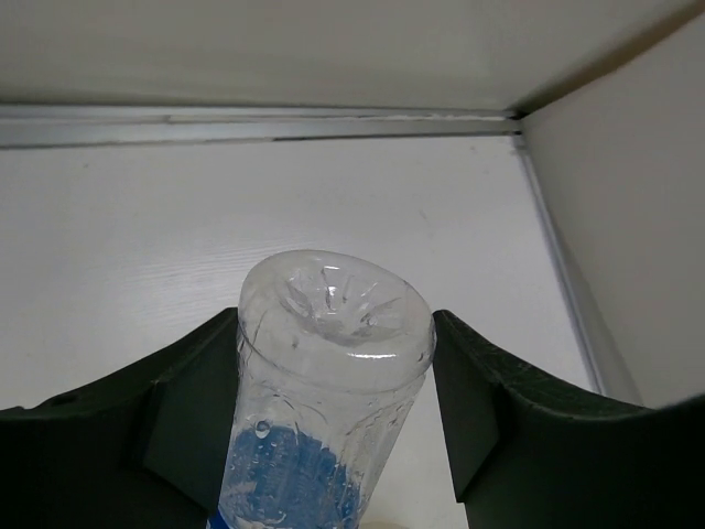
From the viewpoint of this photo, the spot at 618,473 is 4.9 centimeters away.
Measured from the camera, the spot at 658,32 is 63.6 centimeters away.
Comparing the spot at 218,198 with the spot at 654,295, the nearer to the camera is the spot at 218,198.
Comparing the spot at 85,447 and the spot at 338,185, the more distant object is the spot at 338,185.
